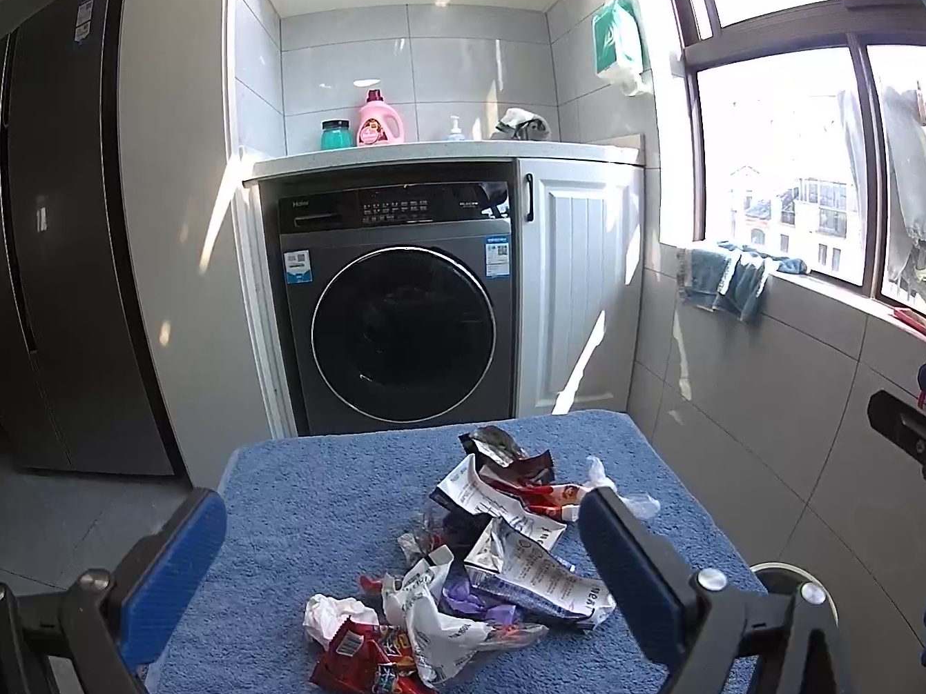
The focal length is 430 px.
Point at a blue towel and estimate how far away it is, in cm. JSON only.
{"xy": [725, 276], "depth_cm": 72.3}
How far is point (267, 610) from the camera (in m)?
0.336
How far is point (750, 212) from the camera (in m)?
0.763
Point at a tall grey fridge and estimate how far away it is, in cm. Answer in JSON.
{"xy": [46, 257], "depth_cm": 94.1}
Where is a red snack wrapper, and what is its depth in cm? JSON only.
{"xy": [368, 659], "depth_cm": 25.1}
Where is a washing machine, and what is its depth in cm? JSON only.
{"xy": [399, 292], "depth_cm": 106.0}
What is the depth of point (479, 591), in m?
0.311
